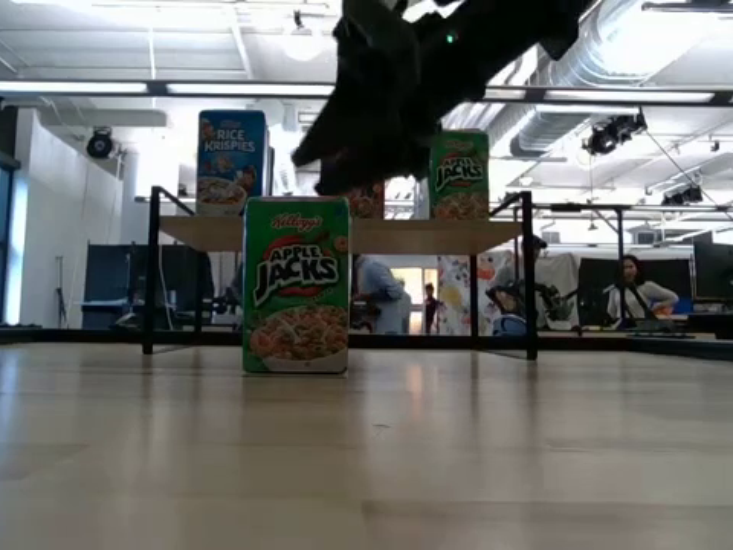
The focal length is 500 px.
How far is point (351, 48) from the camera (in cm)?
39.3
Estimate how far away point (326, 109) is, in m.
0.34
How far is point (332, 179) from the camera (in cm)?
40.6
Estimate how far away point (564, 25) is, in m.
0.35
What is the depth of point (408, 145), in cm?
43.5
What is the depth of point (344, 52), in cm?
32.1
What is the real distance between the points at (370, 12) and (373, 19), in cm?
0.5
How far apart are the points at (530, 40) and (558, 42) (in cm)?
2.3
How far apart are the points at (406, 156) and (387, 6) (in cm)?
17.9
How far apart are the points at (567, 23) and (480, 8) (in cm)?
6.2
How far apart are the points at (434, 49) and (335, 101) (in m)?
0.08
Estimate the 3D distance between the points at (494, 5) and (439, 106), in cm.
7.5
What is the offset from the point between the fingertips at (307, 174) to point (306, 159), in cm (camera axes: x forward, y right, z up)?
-3.3, 0.0, 0.4
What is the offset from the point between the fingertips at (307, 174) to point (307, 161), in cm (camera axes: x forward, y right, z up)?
-3.4, 0.1, 0.3
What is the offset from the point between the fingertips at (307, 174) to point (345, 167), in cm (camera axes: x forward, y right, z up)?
2.5, 3.0, 1.1
